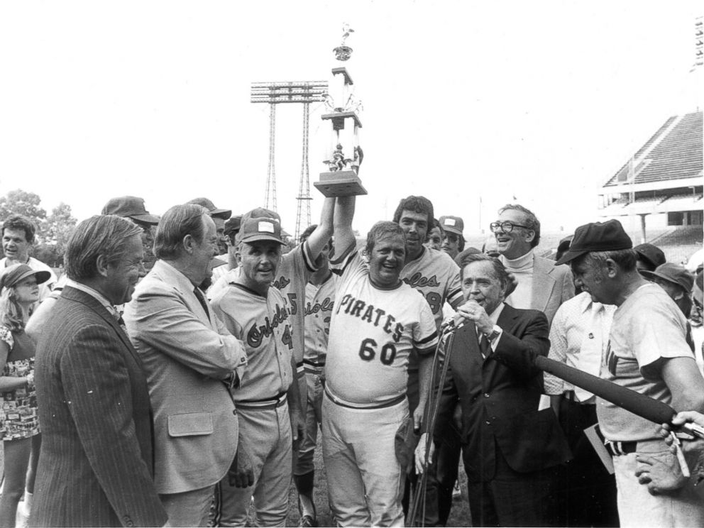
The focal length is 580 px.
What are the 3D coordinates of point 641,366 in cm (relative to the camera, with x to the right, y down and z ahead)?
(114, 40, 229)

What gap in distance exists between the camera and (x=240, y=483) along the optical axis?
3.11m

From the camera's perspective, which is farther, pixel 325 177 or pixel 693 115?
pixel 693 115

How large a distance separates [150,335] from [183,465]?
62 cm

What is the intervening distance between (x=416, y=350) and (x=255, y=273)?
3.83 ft

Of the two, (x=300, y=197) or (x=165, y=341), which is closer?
(x=165, y=341)

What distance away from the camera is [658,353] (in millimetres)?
2217

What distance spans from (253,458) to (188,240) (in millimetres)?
1294

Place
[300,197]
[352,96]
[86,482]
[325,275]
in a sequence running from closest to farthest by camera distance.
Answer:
1. [86,482]
2. [352,96]
3. [325,275]
4. [300,197]

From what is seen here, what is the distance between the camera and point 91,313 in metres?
2.18

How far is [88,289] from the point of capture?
7.38ft

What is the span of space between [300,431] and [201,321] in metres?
1.37

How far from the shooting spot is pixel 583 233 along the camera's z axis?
263cm

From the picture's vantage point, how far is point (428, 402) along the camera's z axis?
3.76 m

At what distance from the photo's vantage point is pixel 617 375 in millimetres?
2525

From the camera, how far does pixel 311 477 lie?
15.8 feet

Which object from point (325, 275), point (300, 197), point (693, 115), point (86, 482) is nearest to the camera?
point (86, 482)

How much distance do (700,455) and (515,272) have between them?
2.50 metres

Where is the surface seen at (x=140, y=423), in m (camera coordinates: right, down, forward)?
(-0.84, 0.63, 2.31)

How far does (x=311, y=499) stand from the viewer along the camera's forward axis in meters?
4.82

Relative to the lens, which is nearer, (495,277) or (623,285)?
(623,285)

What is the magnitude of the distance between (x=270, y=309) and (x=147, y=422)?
1.31m

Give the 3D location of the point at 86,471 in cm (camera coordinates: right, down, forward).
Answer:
(-94, 73, 206)
